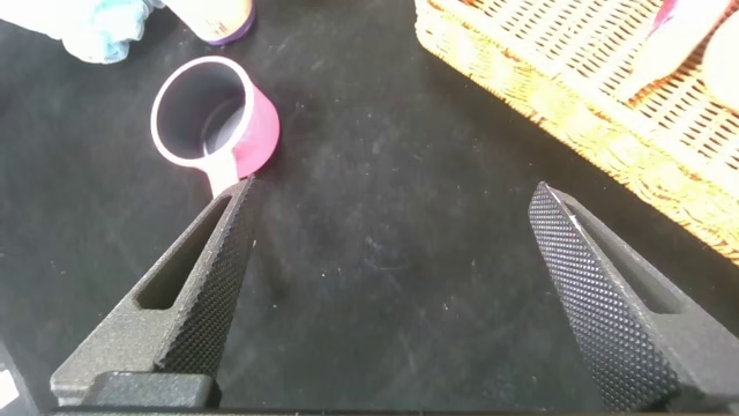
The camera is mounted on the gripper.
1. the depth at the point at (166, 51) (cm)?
37.6 centimetres
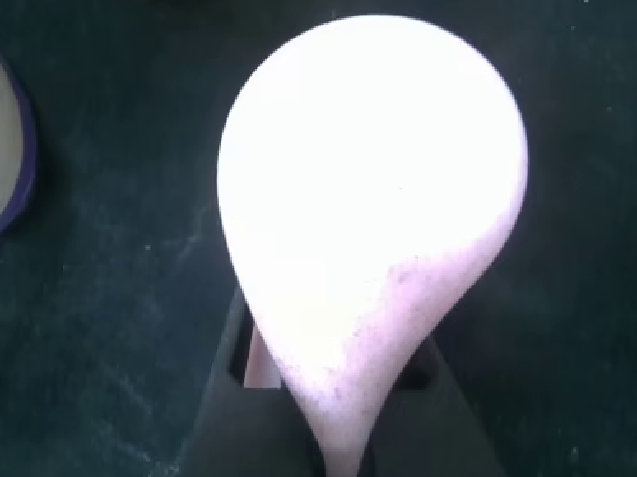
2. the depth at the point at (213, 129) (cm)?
12.8 centimetres
